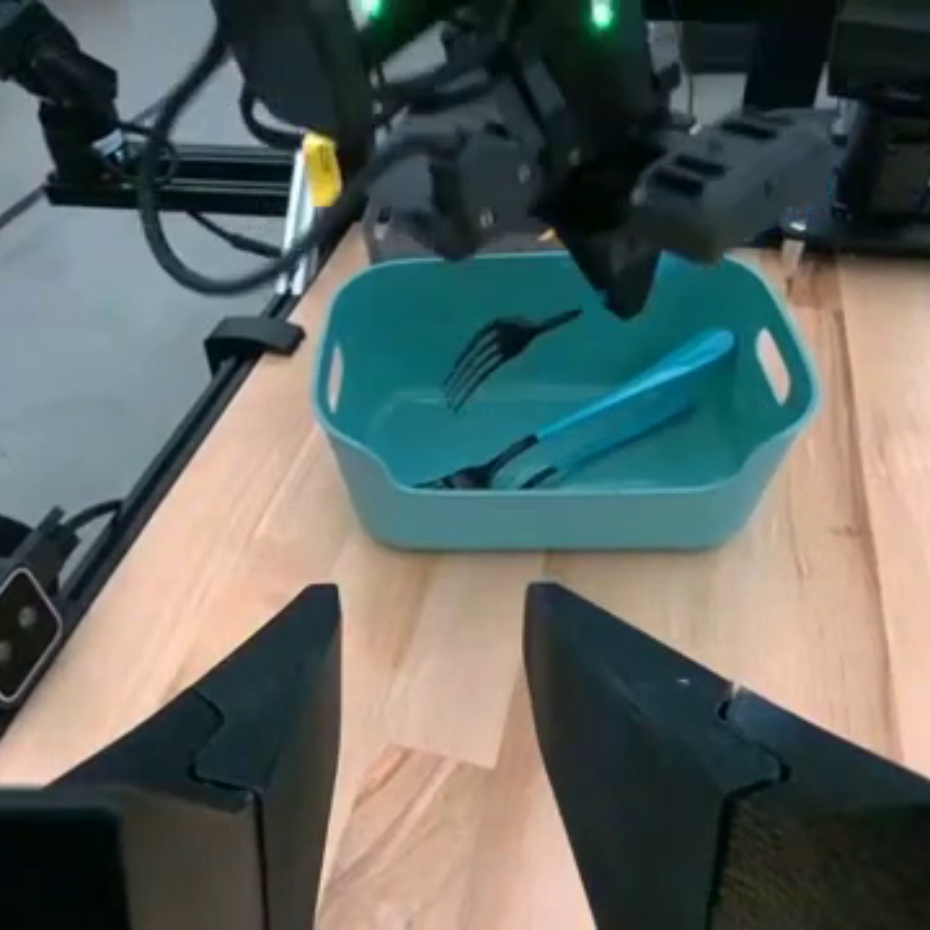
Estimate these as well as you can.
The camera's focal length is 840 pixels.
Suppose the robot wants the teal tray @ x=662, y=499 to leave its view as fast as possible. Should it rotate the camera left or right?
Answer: Left.
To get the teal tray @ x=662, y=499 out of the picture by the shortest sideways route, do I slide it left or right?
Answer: Right.
